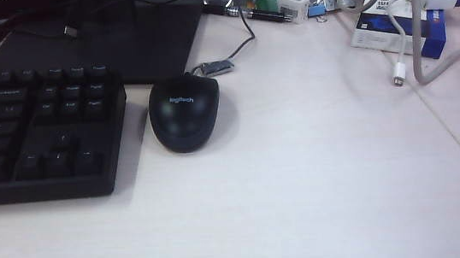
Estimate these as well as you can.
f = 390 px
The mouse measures six centimetres across.
